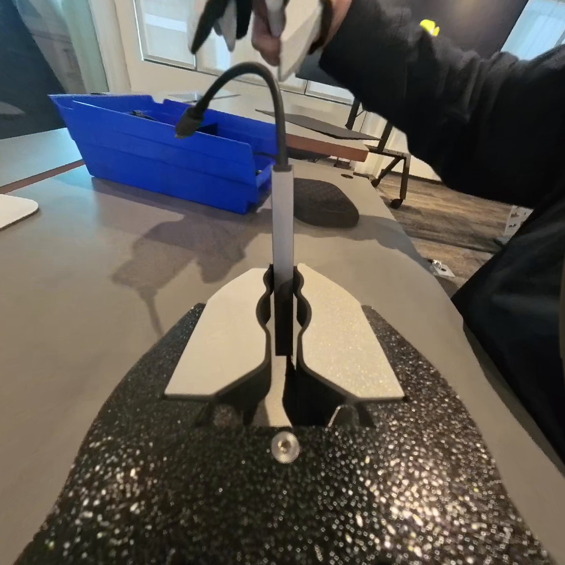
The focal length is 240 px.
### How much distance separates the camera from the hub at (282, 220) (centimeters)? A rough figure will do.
about 11 centimeters

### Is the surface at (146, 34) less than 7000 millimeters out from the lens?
yes

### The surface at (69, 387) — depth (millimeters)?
about 152 millimeters

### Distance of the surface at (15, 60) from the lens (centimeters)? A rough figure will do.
about 82 centimeters

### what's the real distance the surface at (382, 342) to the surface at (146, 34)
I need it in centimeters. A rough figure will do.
about 471 centimeters

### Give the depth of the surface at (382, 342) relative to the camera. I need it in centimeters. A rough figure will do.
about 8 centimeters

